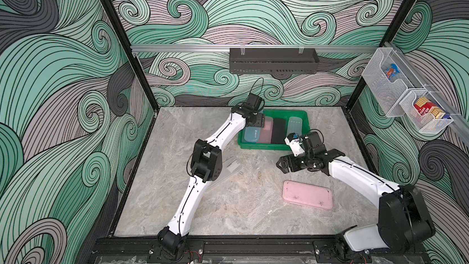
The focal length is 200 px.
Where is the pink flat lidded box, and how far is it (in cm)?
(319, 197), 85.5 cm
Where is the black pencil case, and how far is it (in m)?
(278, 130), 1.106 m
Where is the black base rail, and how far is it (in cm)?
(200, 251), 74.5 cm
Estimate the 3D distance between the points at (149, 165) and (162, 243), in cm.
43.0
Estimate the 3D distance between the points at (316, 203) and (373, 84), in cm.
58.7
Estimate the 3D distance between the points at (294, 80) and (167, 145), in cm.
77.7
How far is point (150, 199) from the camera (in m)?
0.88
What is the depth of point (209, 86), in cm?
117.3
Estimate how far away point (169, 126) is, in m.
1.15
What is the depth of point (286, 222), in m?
0.82
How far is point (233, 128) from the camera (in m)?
0.73
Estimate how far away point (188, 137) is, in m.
1.10
